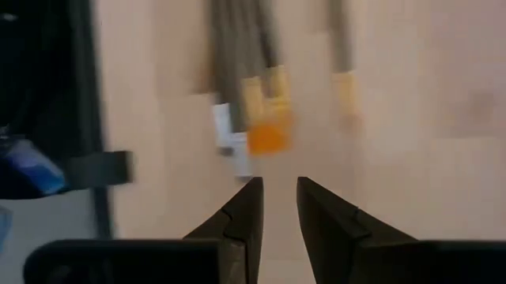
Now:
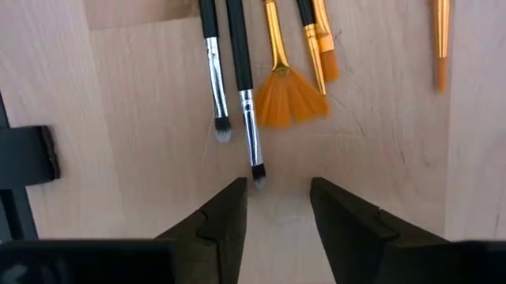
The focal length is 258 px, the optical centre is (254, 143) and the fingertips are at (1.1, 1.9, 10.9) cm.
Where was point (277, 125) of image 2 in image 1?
[259, 151]
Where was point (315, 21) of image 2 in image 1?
[279, 95]
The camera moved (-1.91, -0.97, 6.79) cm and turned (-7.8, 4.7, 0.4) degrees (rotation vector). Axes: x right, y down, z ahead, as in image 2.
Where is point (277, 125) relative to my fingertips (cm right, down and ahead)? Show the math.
Match in image 1: (259, 151)
Lens distortion: small
With the camera's turn undone = (259, 151) rotated by (7.8, -4.7, -0.4) degrees = (238, 116)
Parallax in x = 238 − 277 = -39 px
Pixels from centre = 238 − 254 = -16 px
Depth = (focal length × move right − pixels from centre × move ahead) / parallax = (258 × (-1.91) − (-16) × 6.79) / (-39) = (-492.78 − (-108.64)) / (-39) = -384.14 / (-39) = 9.8 cm
Right of the camera = (x − centre x) × depth / focal length = (277 − 254) × 9.8 / 258 = 0.9 cm
Down from the camera = (y − centre y) × depth / focal length = (125 − 143) × 9.8 / 258 = -0.7 cm
Offset = (right, down, depth) − fingertips = (0.9, -0.7, 9.8) − (1.1, 1.9, 10.9) = (-0.2, -2.6, -1.1) cm
Between the fingers? no
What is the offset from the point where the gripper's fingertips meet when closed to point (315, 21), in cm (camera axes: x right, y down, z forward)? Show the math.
Match in image 1: (279, 95)
Lens distortion: small
With the camera's turn undone = (279, 95) rotated by (7.8, -4.7, -0.4) degrees = (258, 58)
Parallax in x = 258 − 315 = -57 px
Pixels from centre = 258 − 254 = 4 px
Depth = (focal length × move right − pixels from centre × move ahead) / parallax = (258 × (-1.91) − 4 × 6.79) / (-57) = (-492.78 − 27.16) / (-57) = -519.94 / (-57) = 9.1 cm
Right of the camera = (x − centre x) × depth / focal length = (315 − 254) × 9.1 / 258 = 2.2 cm
Down from the camera = (y − centre y) × depth / focal length = (21 − 143) × 9.1 / 258 = -4.3 cm
Offset = (right, down, depth) − fingertips = (2.2, -4.3, 9.1) − (1.1, 1.9, 10.9) = (1.1, -6.2, -1.8) cm
Between the fingers? no
